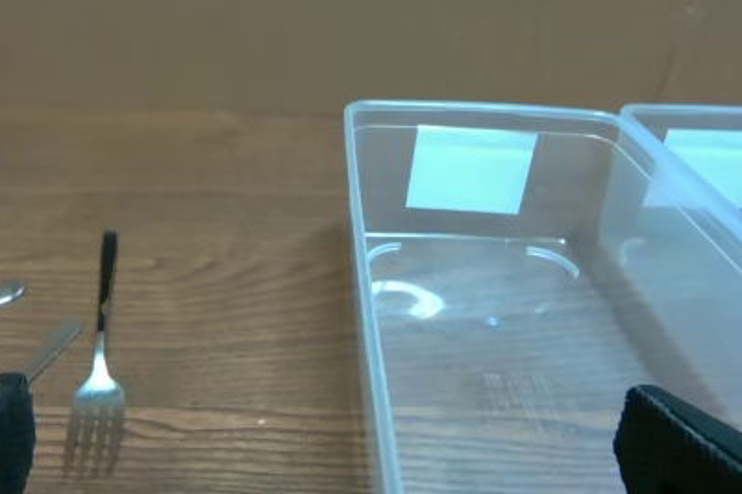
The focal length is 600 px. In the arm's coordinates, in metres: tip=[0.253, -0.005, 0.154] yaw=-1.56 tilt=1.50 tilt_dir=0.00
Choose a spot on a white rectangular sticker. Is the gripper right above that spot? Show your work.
White rectangular sticker: at (472, 167)
Where the gripper would land: below the picture
Offset right in the picture: about 0.105 m
Offset up in the picture: about 0.297 m
Picture right, in the arm's axes = (cos(yaw), sin(yaw)) = (cos(-1.56), sin(-1.56)) = (0.011, -1.000)
Picture up, in the arm's axes = (-sin(yaw), cos(yaw)) = (1.000, 0.011)
Move = offset right * picture right + offset up * picture up = 0.105 * (0.011, -1.000) + 0.297 * (1.000, 0.011) = (0.298, -0.102) m
Target = tip + move = (0.253, -0.005) + (0.298, -0.102) = (0.551, -0.107) m
Length of the move = sqrt(0.298^2 + (-0.102)^2) = 0.315 m
Lined up (within 0.02 m)? 0.315 >= 0.02, so no
